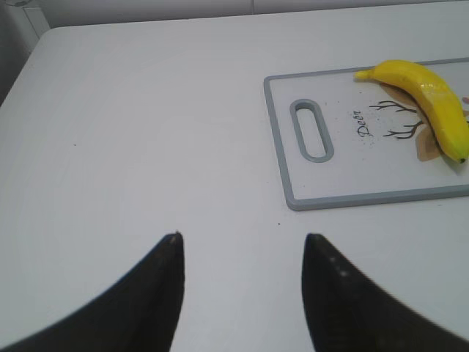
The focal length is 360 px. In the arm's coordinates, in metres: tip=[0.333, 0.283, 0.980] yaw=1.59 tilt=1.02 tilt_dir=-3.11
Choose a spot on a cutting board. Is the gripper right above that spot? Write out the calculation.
Cutting board: pixel (355, 144)
Going straight down, the gripper lands: below the picture
Gap right in the picture ≈ 0.137 m
Gap up in the picture ≈ 0.245 m
Picture right, in the arm's axes = (cos(yaw), sin(yaw)) = (cos(1.59), sin(1.59)) = (-0.019, 1.000)
Picture up, in the arm's axes = (-sin(yaw), cos(yaw)) = (-1.000, -0.019)
Move = gap right × picture right + gap up × picture up = 0.137 × (-0.019, 1.000) + 0.245 × (-1.000, -0.019) = (-0.248, 0.132) m
Goal = tip + move = (0.333, 0.283) + (-0.248, 0.132) = (0.085, 0.415) m
Length of the move = √((-0.248)² + 0.132²) = 0.281 m
Lined up (within 0.02 m)? 0.281 ≥ 0.02, so no
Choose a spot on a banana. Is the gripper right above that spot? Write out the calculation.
Banana: pixel (440, 104)
Going straight down, the gripper lands: below the picture
Gap right in the picture ≈ 0.235 m
Gap up in the picture ≈ 0.279 m
Picture right, in the arm's axes = (cos(yaw), sin(yaw)) = (cos(1.59), sin(1.59)) = (-0.019, 1.000)
Picture up, in the arm's axes = (-sin(yaw), cos(yaw)) = (-1.000, -0.019)
Move = gap right × picture right + gap up × picture up = 0.235 × (-0.019, 1.000) + 0.279 × (-1.000, -0.019) = (-0.283, 0.230) m
Goal = tip + move = (0.333, 0.283) + (-0.283, 0.230) = (0.050, 0.513) m
Length of the move = √((-0.283)² + 0.230²) = 0.365 m
Lined up (within 0.02 m)? 0.365 ≥ 0.02, so no
